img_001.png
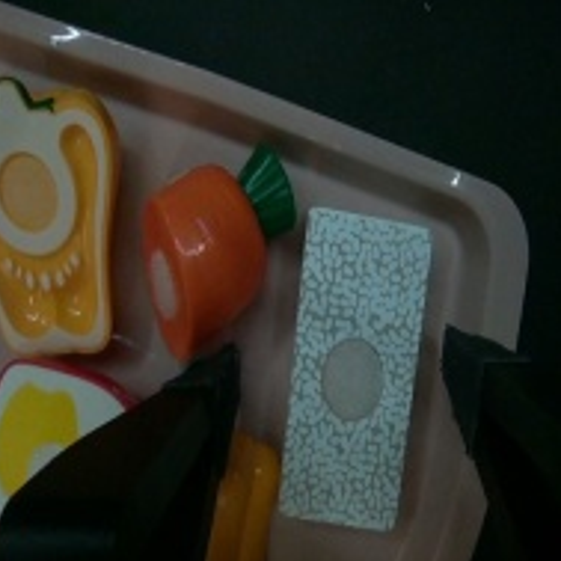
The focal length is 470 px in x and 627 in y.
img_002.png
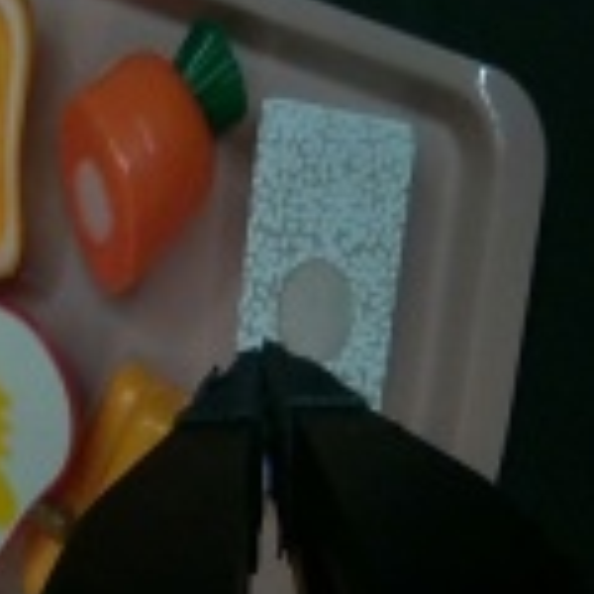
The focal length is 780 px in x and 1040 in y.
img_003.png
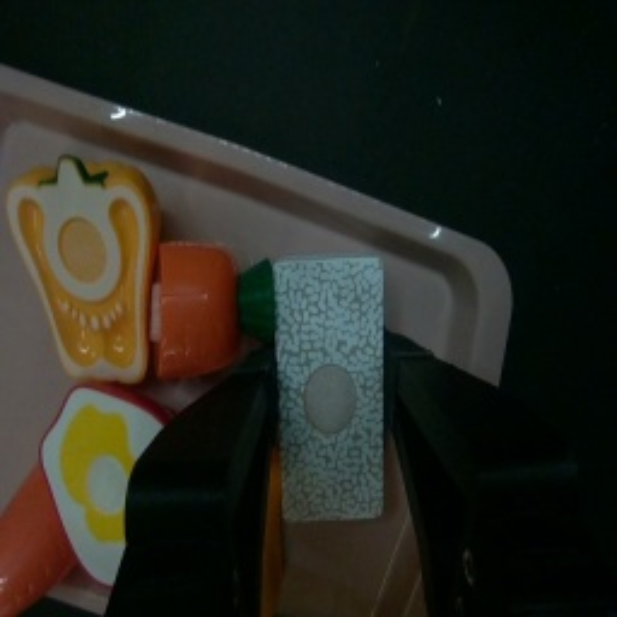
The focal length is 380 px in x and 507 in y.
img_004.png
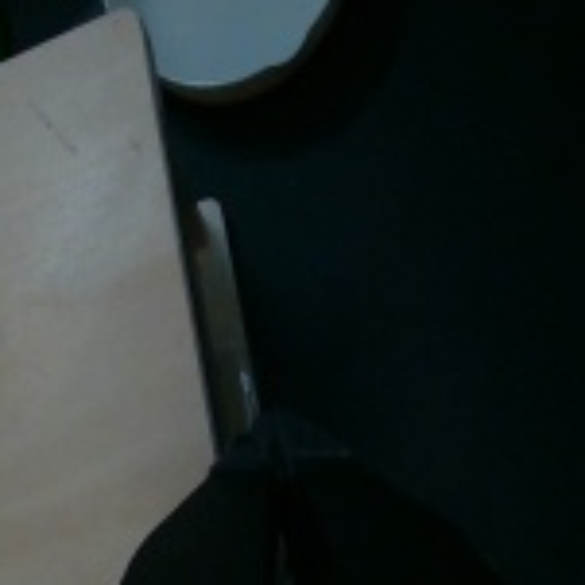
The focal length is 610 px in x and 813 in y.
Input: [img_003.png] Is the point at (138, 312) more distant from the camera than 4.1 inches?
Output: yes
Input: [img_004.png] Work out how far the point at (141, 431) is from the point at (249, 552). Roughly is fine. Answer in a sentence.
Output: The actual distance between the point at (141, 431) and the point at (249, 552) is close to 2 inches.
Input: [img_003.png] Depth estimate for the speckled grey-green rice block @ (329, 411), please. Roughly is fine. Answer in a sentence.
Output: In camera coordinates, the speckled grey-green rice block @ (329, 411) has a depth of 5 inches.
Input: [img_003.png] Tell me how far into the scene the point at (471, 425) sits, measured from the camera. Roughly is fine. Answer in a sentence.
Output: The distance between the camera and the point at (471, 425) comes out to 3 inches.
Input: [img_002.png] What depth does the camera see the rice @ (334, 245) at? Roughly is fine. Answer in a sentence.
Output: As far as I can tell, the rice @ (334, 245) is 8 inches from the camera.
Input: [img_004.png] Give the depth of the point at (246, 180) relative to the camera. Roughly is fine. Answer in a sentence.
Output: Seen from the camera, the point at (246, 180) lies at a depth of 11 inches.
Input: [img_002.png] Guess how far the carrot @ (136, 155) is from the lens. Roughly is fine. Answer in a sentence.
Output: The carrot @ (136, 155) appears at a camera distance of 7 inches.
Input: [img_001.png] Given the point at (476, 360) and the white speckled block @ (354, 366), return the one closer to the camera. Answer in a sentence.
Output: Measured from the camera, the closer of the point at (476, 360) and the white speckled block @ (354, 366) is the point at (476, 360).
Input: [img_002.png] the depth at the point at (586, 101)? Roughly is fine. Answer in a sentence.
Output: The distance from the camera to the point at (586, 101) is 8 inches.
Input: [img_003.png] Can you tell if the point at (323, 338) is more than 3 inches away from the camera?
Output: yes
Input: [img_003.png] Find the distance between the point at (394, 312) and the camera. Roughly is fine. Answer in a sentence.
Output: The camera is separated from the point at (394, 312) by 6 inches.
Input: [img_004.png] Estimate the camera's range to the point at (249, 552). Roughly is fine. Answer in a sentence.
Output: The camera sees the point at (249, 552) at a depth of 3 inches.
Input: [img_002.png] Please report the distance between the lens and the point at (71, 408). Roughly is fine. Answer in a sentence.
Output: The point at (71, 408) has a depth from the camera of 8 inches.
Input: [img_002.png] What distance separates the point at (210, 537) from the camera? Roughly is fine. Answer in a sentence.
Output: As far as I can tell, the point at (210, 537) is 3 inches from the camera.
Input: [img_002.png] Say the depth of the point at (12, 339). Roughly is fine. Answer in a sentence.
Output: The distance between the camera and the point at (12, 339) comes out to 8 inches.
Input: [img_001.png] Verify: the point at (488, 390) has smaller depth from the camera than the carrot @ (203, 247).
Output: yes
